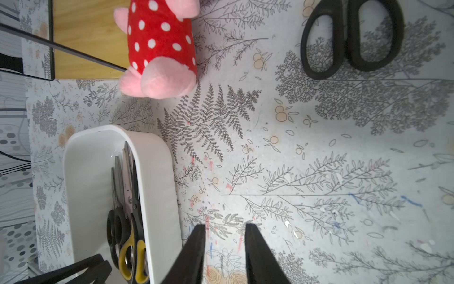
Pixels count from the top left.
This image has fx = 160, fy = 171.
**how far sideways is the box seen at x=157, y=184 from the tool tip
Tell me briefly.**
Close to 0.082 m to the left.

**What's the depth to the box seen at x=157, y=184? Answer in a sentence.**
The box seen at x=157, y=184 sits about 0.190 m away.

